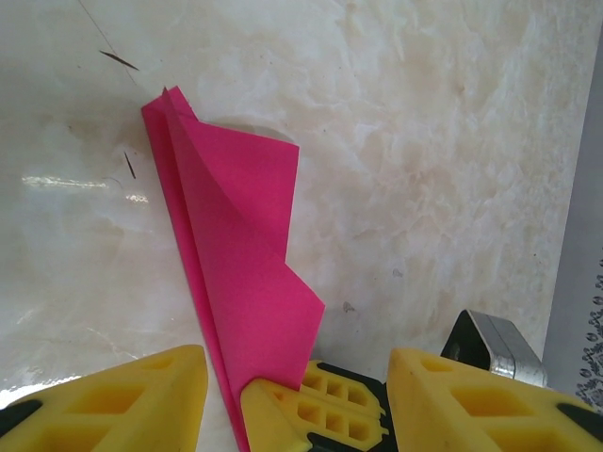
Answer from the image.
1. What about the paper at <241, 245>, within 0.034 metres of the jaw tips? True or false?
false
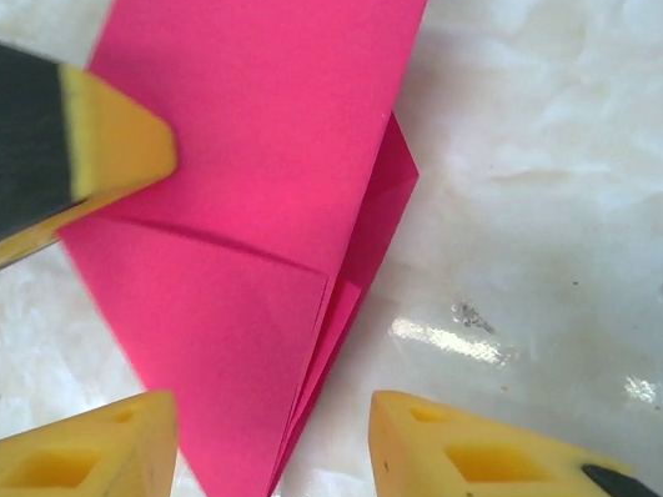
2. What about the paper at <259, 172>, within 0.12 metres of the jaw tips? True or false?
true
